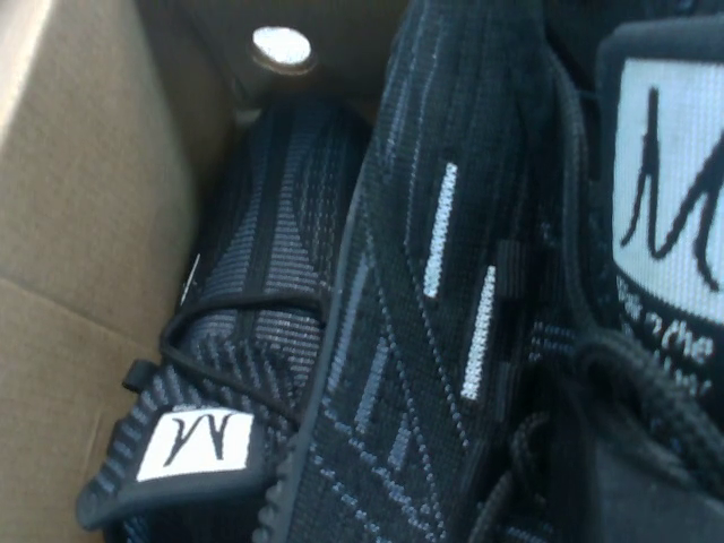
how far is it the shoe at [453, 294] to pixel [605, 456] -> roughly 0.049 m
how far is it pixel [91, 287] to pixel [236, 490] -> roughly 0.099 m
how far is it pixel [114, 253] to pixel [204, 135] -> roughly 0.080 m
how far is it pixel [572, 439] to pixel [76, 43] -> roughly 0.205 m
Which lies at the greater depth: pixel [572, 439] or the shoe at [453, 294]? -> the shoe at [453, 294]
